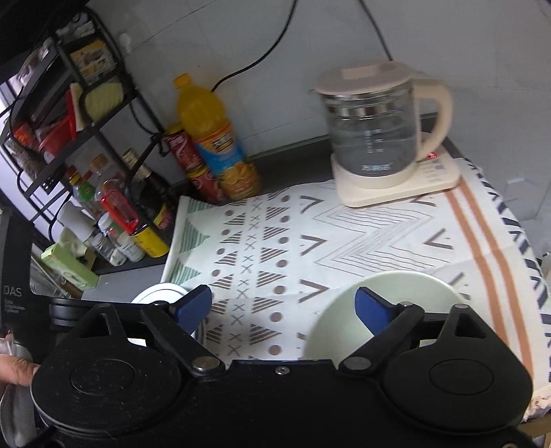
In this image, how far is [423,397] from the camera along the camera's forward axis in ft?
0.131

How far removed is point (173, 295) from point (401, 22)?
619 millimetres

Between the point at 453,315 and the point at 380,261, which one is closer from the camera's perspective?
the point at 453,315

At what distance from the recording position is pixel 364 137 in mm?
325

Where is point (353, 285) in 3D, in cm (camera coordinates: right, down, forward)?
(6.5, 5.4, 22.2)

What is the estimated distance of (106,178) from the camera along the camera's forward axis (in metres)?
0.377

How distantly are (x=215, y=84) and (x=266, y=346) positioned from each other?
1.500 feet

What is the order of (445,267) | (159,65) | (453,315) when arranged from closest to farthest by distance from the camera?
(453,315), (445,267), (159,65)

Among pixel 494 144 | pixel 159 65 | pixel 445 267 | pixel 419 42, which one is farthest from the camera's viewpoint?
pixel 494 144

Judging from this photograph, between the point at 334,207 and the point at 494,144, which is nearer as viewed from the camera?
the point at 334,207

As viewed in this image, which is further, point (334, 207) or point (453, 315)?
point (334, 207)

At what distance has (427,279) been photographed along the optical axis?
20.0 centimetres

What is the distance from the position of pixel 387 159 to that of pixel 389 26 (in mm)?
264

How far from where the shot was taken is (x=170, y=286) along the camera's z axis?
38.8 centimetres

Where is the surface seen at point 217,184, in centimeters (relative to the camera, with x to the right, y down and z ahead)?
(-13.8, -9.0, 53.7)

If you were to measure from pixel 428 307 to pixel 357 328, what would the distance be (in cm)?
7.6

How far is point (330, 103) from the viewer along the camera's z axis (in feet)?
1.049

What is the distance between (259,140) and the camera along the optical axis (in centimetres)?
52.9

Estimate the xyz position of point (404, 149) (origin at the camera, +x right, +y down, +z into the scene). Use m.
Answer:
(0.179, -0.112, 0.335)

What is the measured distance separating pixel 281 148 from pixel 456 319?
50.9 centimetres

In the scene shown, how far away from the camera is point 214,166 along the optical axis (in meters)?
0.468

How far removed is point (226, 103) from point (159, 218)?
0.260m

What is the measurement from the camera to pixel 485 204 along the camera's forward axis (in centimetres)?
31.7
